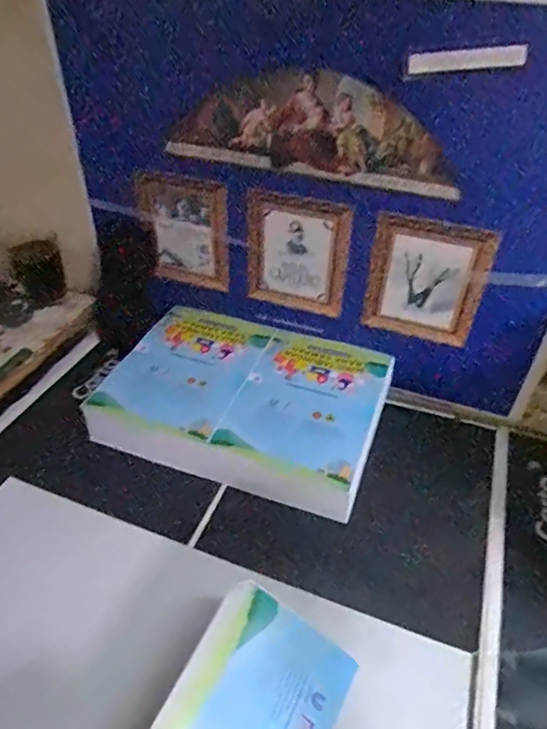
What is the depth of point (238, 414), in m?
0.584
